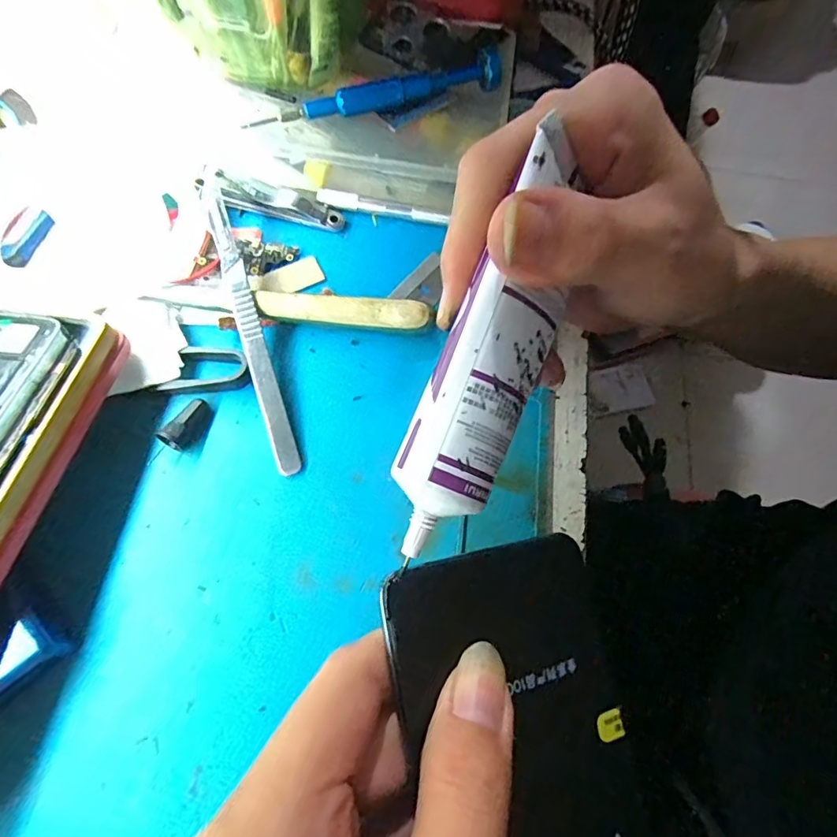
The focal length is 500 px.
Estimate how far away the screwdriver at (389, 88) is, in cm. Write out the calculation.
Edges: (243, 129), (501, 60)
Actual size parallel to the image plane ~ 12.0 cm
Size in the image = sqrt((501 - 243)**2 + (129 - 60)**2) = 267 px
Distance from the camera = focal length * actual size / size in the image = 500 * 12.0 / 267 = 22.5 cm
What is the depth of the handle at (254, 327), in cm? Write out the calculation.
Edges: (206, 179), (292, 475)
Actual size parallel to the image plane ~ 13.0 cm
Size in the image = sqrt((292 - 206)**2 + (475 - 179)**2) = 308 px
Distance from the camera = focal length * actual size / size in the image = 500 * 13.0 / 308 = 21.1 cm
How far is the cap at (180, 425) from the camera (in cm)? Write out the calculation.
Edges: (161, 442), (207, 403)
Actual size parallel to the image plane ~ 2.4 cm
Size in the image = sqrt((207 - 161)**2 + (442 - 403)**2) = 60 px
Distance from the camera = focal length * actual size / size in the image = 500 * 2.4 / 60 = 20.0 cm
